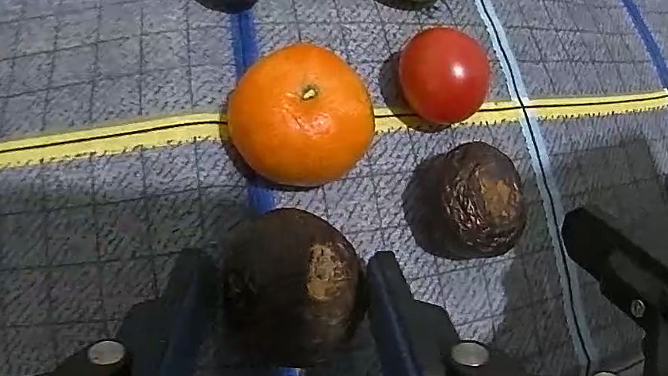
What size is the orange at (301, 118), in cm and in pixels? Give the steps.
True size ≈ 3.8 cm
Edges: (250, 66), (351, 168)
Size in the image = √((351 − 250)² + (168 − 66)²) = 144 px
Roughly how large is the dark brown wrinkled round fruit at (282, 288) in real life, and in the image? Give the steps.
True size ≈ 3.3 cm
Edges: (224, 292), (360, 283)
Size in the image = √((360 − 224)² + (292 − 283)²) = 136 px
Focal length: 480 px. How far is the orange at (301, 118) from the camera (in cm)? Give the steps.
Distance = focal length × true size ÷ size in the image = 480 × 3.8 ÷ 144 = 12.7 cm
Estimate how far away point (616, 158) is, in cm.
16.4
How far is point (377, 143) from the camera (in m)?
0.152
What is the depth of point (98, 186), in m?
0.134
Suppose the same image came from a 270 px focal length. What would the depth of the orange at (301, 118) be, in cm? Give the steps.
Distance = focal length × true size ÷ size in the image = 270 × 3.8 ÷ 144 = 7.1 cm
